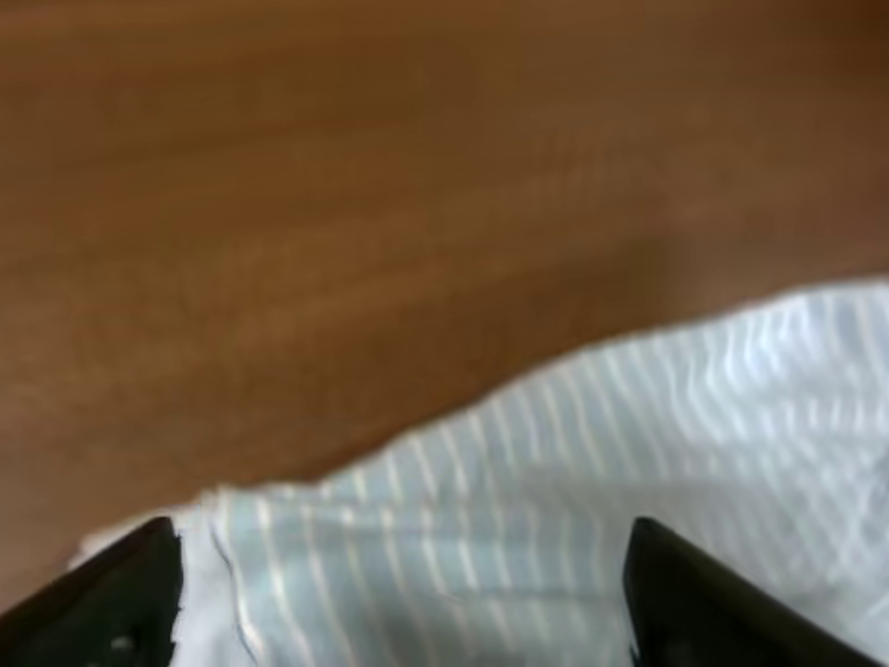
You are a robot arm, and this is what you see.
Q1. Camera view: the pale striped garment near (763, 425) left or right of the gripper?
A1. right

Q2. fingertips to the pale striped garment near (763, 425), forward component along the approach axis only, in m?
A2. approximately 0.106 m

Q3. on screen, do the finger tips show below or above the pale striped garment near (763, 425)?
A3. below

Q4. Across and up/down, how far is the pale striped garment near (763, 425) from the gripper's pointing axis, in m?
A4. right: 0.127 m and down: 0.050 m

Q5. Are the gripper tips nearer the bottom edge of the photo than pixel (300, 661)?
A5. no

